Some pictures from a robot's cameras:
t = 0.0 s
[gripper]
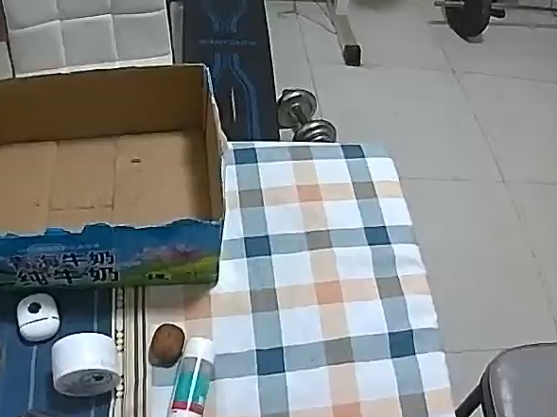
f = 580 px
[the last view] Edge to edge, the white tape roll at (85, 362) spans 7cm.
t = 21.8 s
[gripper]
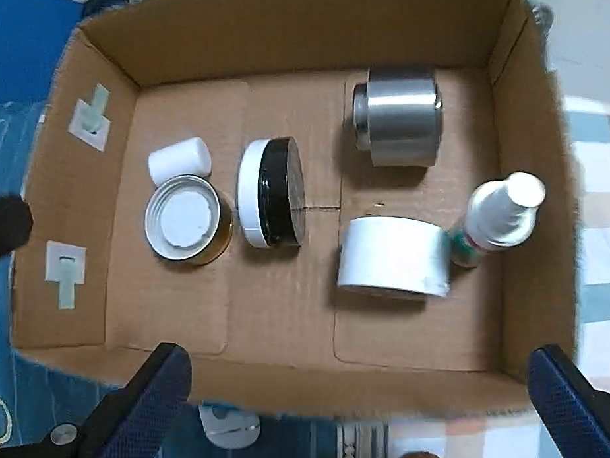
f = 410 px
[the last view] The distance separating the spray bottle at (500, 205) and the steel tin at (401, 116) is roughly 10cm.
